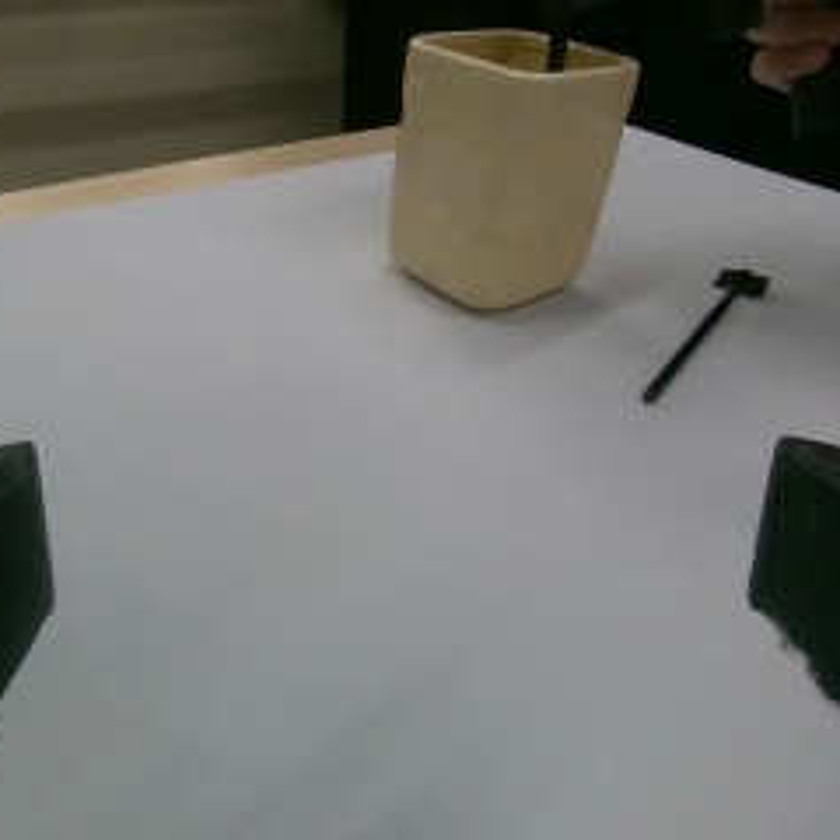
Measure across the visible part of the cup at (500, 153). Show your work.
Actual size ≈ 9.8 cm
Opposite edges: (400, 127), (606, 182)
Apparent size = √((606 - 400)² + (182 - 127)²) = 213 px
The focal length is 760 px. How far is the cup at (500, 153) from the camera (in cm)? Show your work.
Distance = focal length · actual size / apparent size = 760 · 9.8 / 213 = 35.0 cm
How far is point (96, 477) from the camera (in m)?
0.256
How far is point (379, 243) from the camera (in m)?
0.424
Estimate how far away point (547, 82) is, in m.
0.298
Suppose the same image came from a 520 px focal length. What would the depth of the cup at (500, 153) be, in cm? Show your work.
Distance = focal length · actual size / apparent size = 520 · 9.8 / 213 = 23.9 cm
